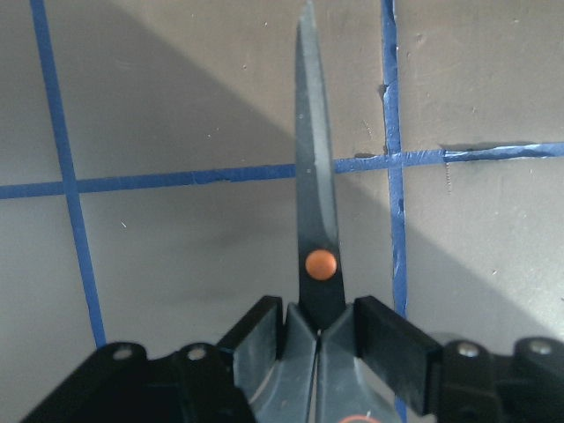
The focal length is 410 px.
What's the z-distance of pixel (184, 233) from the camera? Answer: Looks like 31.0 centimetres.
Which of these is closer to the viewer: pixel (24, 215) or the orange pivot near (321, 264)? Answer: The orange pivot near (321, 264) is closer to the camera.
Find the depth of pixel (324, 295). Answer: It's about 14.3 centimetres away.
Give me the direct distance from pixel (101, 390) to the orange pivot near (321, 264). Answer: roughly 7.8 centimetres
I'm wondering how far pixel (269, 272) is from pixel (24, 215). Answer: approx 18.9 centimetres
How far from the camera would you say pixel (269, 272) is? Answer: 31.5 centimetres, roughly.
